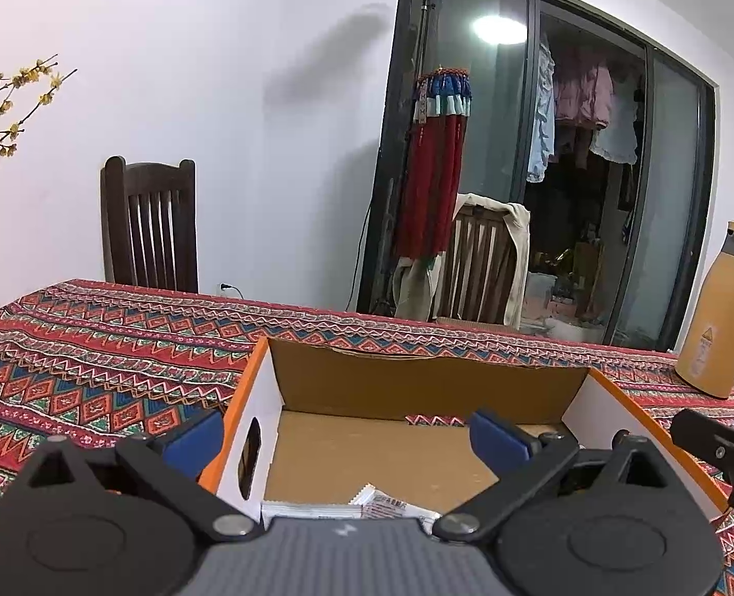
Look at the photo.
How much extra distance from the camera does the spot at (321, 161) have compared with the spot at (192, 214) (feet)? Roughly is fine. 2 feet
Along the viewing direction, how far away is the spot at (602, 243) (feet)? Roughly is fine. 11 feet
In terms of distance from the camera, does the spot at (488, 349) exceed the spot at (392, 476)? yep
